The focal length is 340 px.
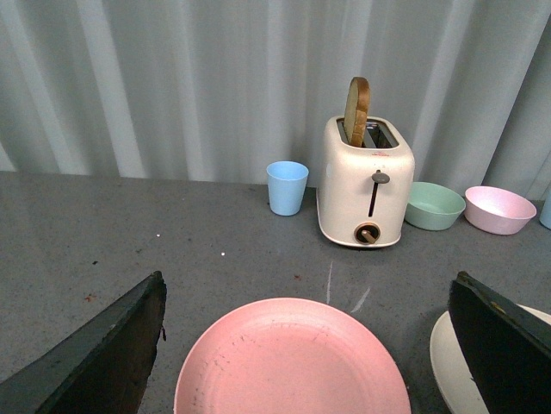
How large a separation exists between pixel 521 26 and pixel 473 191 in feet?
1.009

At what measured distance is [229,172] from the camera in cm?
78.9

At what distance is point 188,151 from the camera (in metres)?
0.748

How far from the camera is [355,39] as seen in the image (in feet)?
1.999

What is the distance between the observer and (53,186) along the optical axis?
746 millimetres

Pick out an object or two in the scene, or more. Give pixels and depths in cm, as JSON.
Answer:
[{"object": "pink plate", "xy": [293, 361], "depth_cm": 39.7}, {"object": "toaster", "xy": [366, 185], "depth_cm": 50.6}]

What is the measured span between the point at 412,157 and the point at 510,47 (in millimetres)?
298

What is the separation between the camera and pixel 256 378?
0.378 metres

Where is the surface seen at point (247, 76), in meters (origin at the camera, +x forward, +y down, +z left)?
(0.669, -0.264, 0.054)

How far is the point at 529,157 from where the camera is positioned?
2.288ft

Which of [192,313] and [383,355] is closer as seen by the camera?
[383,355]

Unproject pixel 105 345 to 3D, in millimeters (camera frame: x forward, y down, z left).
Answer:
(68, 27, 34)

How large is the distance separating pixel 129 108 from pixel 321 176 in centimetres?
40.8

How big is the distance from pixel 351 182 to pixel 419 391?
0.918 feet

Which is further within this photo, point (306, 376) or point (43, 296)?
point (43, 296)

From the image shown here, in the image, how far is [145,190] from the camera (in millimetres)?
743

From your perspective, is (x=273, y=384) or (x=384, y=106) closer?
(x=273, y=384)

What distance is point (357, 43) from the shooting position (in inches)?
24.14
